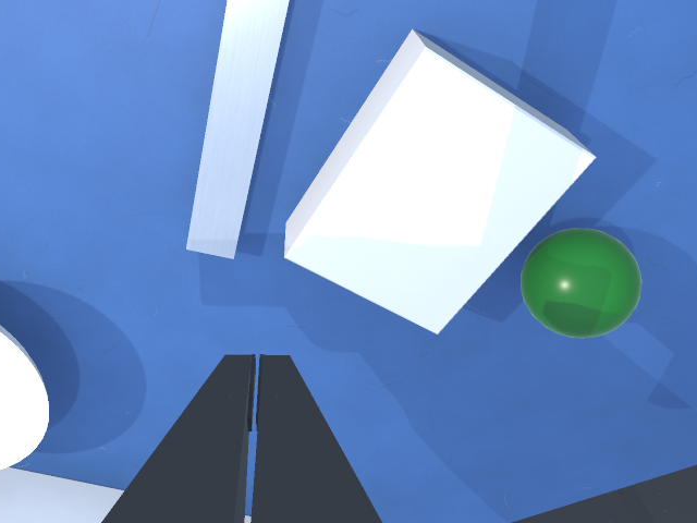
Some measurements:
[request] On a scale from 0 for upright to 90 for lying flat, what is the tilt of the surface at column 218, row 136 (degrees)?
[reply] 90
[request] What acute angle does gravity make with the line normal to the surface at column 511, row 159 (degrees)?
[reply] 0
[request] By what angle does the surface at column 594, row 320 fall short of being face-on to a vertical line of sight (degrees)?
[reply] 9
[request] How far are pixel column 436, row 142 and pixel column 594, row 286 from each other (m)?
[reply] 0.07
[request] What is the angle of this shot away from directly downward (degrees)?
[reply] 32
